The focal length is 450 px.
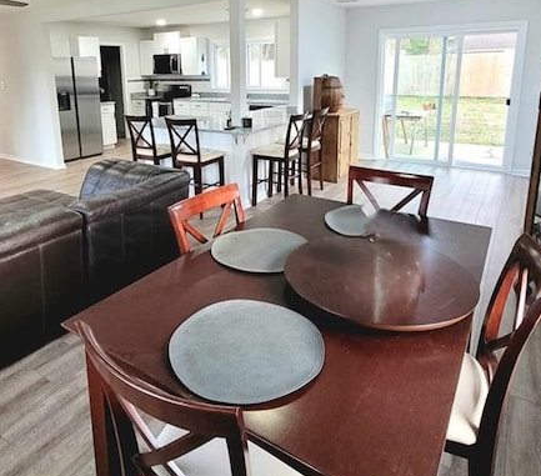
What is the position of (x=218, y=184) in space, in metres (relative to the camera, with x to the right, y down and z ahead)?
(-0.59, -0.60, 4.94)

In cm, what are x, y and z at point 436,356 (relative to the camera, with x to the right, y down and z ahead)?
(42, 30, 121)

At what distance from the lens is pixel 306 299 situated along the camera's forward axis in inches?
54.4

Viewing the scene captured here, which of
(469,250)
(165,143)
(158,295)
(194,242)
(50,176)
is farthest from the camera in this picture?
(50,176)

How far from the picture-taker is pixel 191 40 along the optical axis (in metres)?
8.71

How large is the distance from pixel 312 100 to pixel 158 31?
5139 mm

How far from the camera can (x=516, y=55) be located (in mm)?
6154

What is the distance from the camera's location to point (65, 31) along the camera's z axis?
7.02 m

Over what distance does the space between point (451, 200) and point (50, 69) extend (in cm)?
592

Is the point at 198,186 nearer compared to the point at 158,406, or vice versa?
the point at 158,406

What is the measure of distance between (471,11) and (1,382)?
22.8 ft

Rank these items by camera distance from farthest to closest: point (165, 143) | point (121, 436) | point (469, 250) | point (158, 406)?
point (165, 143) > point (469, 250) > point (121, 436) > point (158, 406)

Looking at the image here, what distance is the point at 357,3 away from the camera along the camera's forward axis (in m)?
6.44

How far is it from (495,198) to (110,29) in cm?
753

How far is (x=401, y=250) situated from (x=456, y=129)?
5.87 m

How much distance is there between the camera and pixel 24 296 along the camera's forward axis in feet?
7.43

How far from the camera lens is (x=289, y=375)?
1106 millimetres

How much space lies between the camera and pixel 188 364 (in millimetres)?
1124

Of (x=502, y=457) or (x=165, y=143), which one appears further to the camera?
(x=165, y=143)

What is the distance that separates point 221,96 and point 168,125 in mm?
4866

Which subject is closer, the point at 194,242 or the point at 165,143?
the point at 194,242

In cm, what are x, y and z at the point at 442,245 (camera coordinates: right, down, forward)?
(69, 2, 190)

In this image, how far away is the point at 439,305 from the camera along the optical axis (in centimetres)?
139
